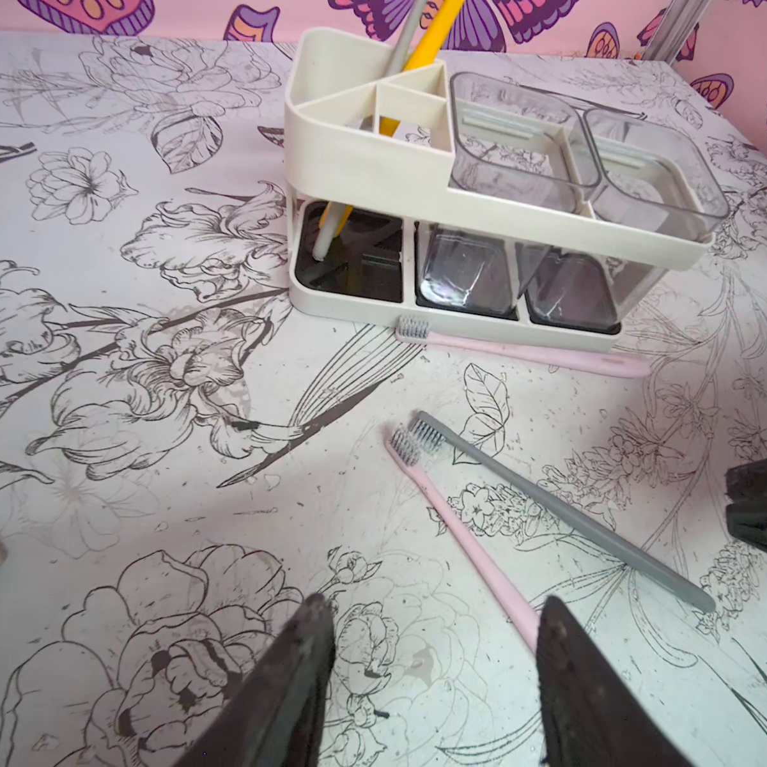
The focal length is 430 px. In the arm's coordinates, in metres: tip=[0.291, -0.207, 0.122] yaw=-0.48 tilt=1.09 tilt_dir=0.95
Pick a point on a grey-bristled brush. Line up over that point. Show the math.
Grey-bristled brush: at (429, 429)
Where the gripper would land: (372, 653)
Gap right in the picture ≈ 0.023 m
Gap up in the picture ≈ 0.101 m
Picture right, in the arm's axes = (cos(yaw), sin(yaw)) = (cos(-0.48), sin(-0.48)) = (0.887, -0.462)
Picture up, in the arm's axes = (-sin(yaw), cos(yaw)) = (0.462, 0.887)
Move = gap right * picture right + gap up * picture up = 0.023 * (0.887, -0.462) + 0.101 * (0.462, 0.887) = (0.067, 0.079) m
Goal = tip + move = (0.291, -0.207) + (0.067, 0.079) = (0.358, -0.128) m
Distance to move = sqrt(0.067^2 + 0.079^2) = 0.104 m
Lined up to begin with (within 0.02 m)? 0.104 >= 0.02, so no
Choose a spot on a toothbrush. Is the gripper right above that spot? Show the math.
Toothbrush: at (621, 365)
Where the gripper would land: (372, 653)
Gap right in the picture ≈ 0.160 m
Gap up in the picture ≈ 0.163 m
Picture right, in the arm's axes = (cos(yaw), sin(yaw)) = (cos(-0.48), sin(-0.48)) = (0.887, -0.462)
Picture up, in the arm's axes = (-sin(yaw), cos(yaw)) = (0.462, 0.887)
Move = gap right * picture right + gap up * picture up = 0.160 * (0.887, -0.462) + 0.163 * (0.462, 0.887) = (0.217, 0.071) m
Goal = tip + move = (0.291, -0.207) + (0.217, 0.071) = (0.508, -0.136) m
Distance to move = sqrt(0.217^2 + 0.071^2) = 0.228 m
Lined up (within 0.02 m)? 0.228 >= 0.02, so no
